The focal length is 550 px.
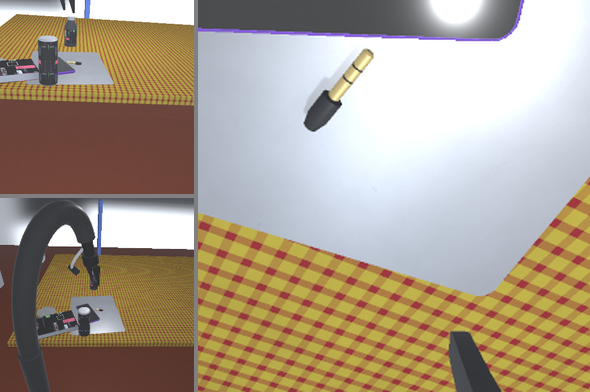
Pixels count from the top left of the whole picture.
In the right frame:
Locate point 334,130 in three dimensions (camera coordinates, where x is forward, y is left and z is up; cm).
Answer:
(29.2, 3.2, 3.4)

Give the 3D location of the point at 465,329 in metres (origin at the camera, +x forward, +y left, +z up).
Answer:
(0.397, -0.051, -0.097)

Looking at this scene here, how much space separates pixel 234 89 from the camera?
0.899 feet

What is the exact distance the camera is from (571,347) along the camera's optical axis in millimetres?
415

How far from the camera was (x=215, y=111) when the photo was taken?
28.0 cm

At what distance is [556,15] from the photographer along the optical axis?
26.4 centimetres

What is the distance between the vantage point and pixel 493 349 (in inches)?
16.27

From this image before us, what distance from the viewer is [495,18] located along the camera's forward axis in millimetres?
254

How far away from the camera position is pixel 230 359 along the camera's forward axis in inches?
16.03

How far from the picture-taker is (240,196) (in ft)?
1.030

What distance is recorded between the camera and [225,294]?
14.31 inches
